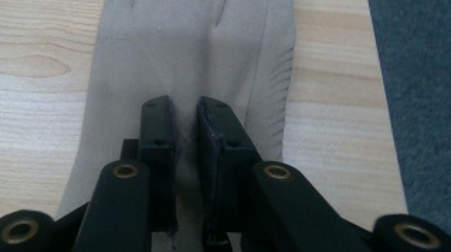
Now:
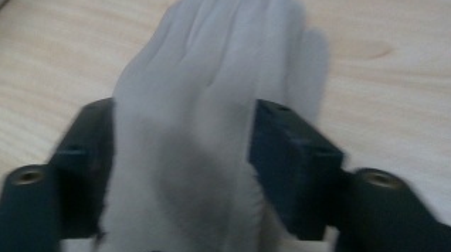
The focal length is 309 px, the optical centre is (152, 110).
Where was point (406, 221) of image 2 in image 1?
on the gripper
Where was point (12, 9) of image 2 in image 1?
out of view
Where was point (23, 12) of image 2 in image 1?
out of view
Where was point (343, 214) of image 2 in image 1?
on the gripper
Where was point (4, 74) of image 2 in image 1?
out of view
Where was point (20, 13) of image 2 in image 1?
out of view
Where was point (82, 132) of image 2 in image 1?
on the gripper
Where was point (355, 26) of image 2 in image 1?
out of view
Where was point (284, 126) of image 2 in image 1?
on the gripper
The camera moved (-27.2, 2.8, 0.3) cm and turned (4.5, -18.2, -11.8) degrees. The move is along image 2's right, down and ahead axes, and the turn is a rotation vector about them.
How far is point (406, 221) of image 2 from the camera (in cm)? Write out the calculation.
Same point in image 1: it moves with the camera, so can't triangulate
Depth ≈ 5.4 cm
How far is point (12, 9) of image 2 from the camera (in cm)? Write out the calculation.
Same point in image 1: out of view, so can't triangulate
Depth ≈ 26.0 cm
